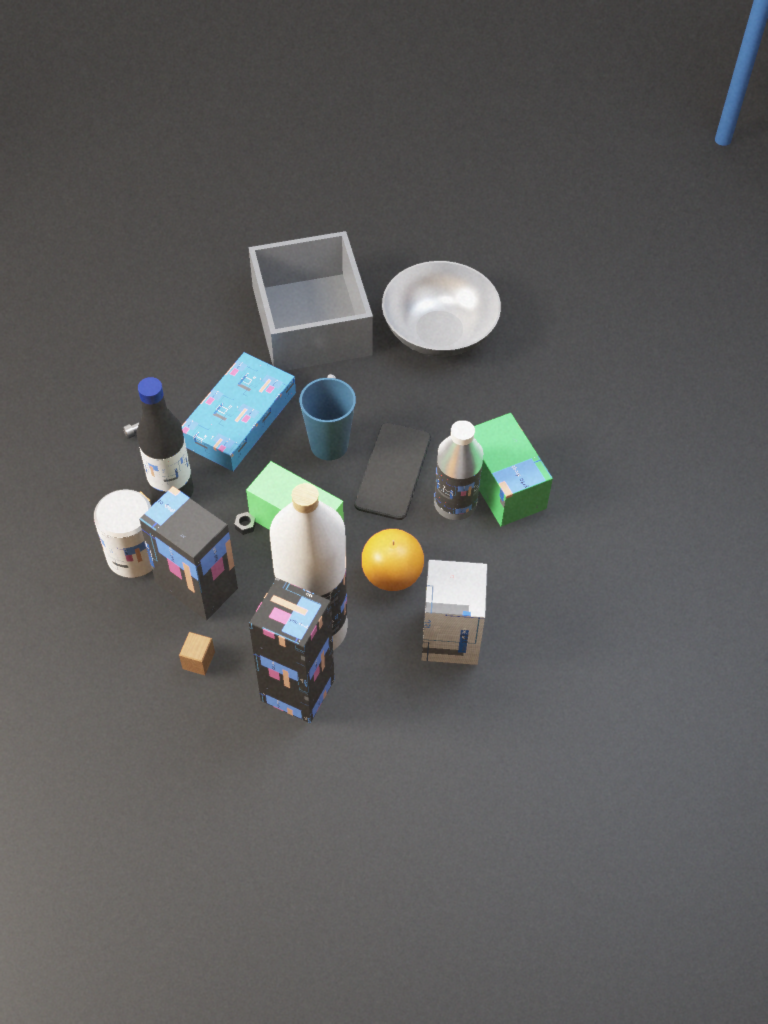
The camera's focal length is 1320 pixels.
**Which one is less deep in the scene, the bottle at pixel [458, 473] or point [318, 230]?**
Looks like the bottle at pixel [458, 473].

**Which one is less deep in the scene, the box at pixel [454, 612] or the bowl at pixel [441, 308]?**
Looks like the box.

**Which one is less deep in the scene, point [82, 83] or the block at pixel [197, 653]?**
Looks like the block at pixel [197, 653].

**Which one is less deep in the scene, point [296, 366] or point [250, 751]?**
Looks like point [250, 751].

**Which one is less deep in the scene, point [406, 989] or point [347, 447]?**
Looks like point [406, 989].

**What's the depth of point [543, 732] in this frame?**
Approximately 1.7 m.

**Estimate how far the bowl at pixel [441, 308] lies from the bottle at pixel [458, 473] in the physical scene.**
They're about 0.4 m apart.

